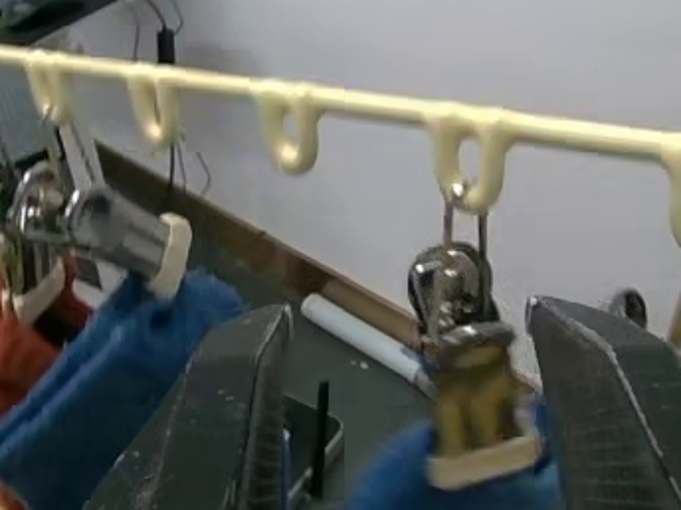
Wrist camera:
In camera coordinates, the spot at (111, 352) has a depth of 20 cm.
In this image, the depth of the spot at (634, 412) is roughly 7 cm.
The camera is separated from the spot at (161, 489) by 7 cm.
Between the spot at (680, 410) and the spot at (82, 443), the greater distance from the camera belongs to the spot at (82, 443).
